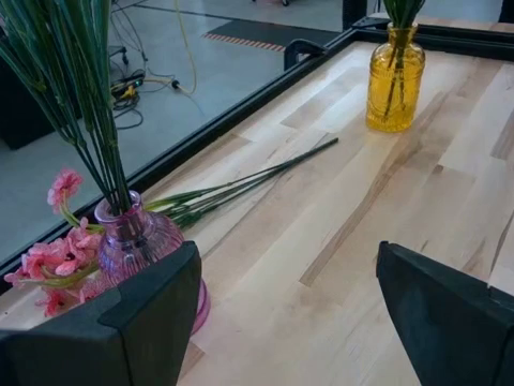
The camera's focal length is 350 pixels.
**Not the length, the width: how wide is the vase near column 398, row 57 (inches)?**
2.3 in.

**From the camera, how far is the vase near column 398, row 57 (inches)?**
16.1 in.

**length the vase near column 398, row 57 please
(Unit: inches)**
4.8 in.

